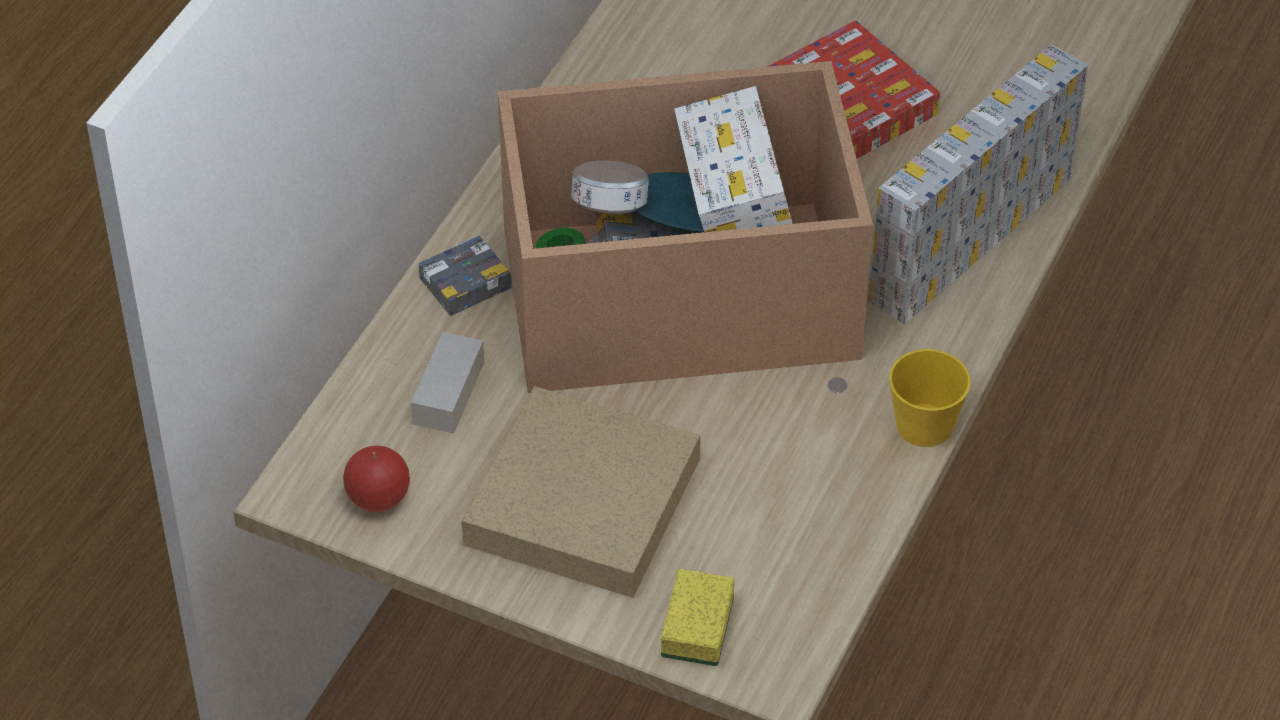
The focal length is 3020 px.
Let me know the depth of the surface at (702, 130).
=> 3.36 m
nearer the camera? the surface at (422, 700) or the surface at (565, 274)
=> the surface at (565, 274)
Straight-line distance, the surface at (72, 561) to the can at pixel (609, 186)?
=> 1.14 m
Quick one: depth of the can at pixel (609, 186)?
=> 3.32 m
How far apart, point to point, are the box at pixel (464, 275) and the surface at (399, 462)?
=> 0.31 m
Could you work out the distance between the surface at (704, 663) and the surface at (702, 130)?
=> 0.61 m
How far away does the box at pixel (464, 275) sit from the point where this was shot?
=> 3.46 m
